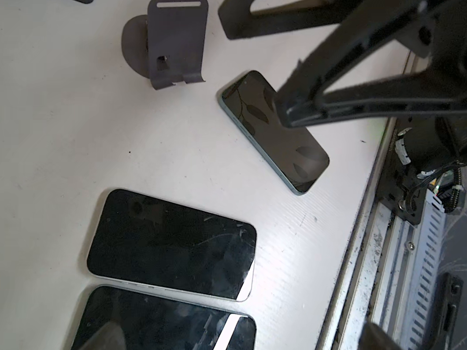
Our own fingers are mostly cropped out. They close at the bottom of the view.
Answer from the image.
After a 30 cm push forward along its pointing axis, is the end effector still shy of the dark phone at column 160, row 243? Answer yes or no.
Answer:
No
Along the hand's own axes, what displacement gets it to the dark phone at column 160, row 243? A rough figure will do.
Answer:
It's 7 cm left, 8 cm down and 15 cm forward in the gripper's frame.
